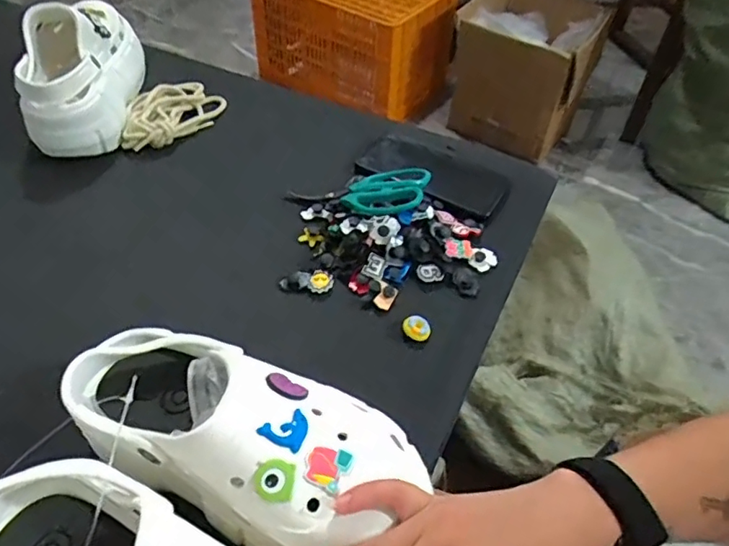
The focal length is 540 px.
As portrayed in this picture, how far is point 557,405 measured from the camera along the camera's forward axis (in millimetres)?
1016

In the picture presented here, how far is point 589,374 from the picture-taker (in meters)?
1.042

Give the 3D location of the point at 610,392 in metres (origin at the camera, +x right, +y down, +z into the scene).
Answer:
(0.468, 0.229, 1.017)

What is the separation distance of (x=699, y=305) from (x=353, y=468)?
1508mm

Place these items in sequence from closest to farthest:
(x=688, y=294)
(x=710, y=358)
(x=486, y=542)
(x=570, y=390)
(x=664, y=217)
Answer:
(x=486, y=542)
(x=570, y=390)
(x=710, y=358)
(x=688, y=294)
(x=664, y=217)

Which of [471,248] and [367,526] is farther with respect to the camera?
[471,248]

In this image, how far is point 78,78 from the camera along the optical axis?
1.926ft

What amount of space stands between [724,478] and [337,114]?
0.565 metres

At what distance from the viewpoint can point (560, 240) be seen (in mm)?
1152

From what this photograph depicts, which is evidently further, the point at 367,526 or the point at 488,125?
the point at 488,125

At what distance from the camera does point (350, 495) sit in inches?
11.52

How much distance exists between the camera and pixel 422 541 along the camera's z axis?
0.276 meters

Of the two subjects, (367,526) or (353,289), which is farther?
(353,289)

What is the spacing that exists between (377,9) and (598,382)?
135.5cm

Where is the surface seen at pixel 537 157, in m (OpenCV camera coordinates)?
(0.599, -0.400, 1.852)

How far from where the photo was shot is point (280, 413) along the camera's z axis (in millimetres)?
318

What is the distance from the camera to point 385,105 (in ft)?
6.441

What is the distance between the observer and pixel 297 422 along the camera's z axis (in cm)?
31.4

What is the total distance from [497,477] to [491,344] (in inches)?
13.14

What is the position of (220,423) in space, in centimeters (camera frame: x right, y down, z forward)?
(-7.7, 8.1, 29.3)

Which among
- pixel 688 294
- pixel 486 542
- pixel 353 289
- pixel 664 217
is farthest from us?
pixel 664 217

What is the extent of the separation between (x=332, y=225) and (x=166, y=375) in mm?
226

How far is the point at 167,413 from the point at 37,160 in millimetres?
397
